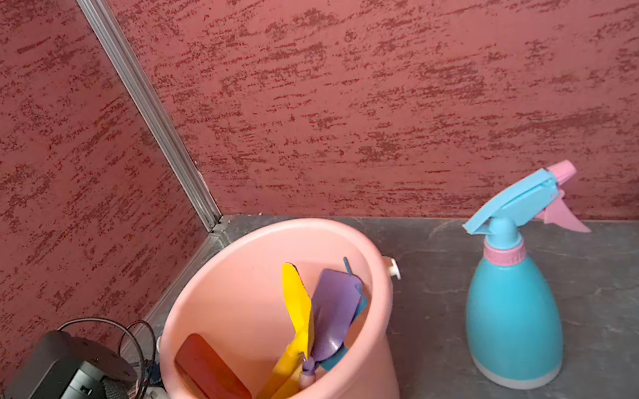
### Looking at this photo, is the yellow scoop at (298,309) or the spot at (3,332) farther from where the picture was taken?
The spot at (3,332).

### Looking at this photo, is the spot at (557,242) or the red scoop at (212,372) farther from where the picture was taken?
The spot at (557,242).

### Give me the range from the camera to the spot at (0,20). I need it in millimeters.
~551 mm.

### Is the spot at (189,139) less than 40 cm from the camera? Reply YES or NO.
NO.

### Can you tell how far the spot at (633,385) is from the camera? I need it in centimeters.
~39.8 cm.

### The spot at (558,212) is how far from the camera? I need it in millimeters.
~358 mm.

